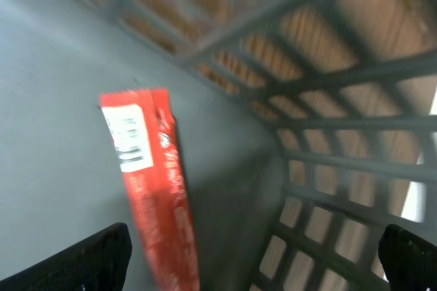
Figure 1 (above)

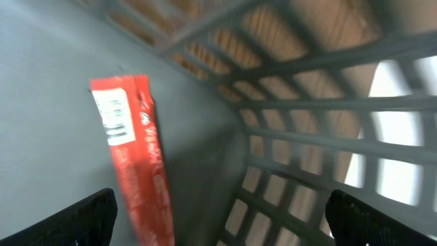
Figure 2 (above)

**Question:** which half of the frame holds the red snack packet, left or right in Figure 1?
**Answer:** Left

